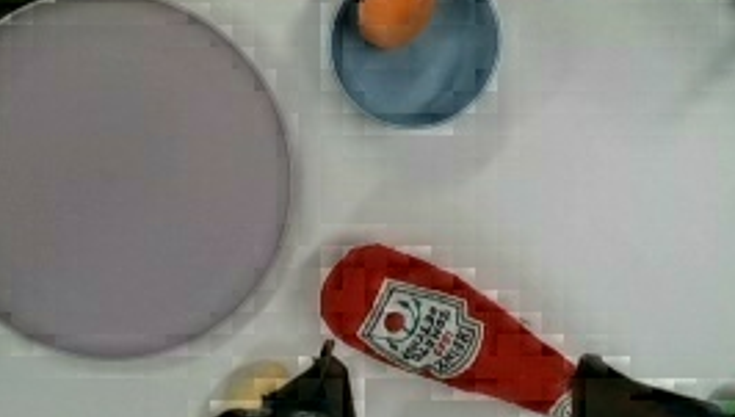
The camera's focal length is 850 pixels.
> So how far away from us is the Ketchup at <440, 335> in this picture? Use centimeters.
55.0
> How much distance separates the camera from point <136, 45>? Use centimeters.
56.8
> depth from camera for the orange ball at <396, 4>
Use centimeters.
56.9
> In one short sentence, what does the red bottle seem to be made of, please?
It seems to be made of plastic.
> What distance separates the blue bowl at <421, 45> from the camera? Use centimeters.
58.0
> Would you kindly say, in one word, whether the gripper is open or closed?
Open
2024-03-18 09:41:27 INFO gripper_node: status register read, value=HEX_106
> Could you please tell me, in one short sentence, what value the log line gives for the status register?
The status register value is HEX_106.
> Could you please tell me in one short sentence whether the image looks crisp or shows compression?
The image is rather blurry and shows blocky compression marks.
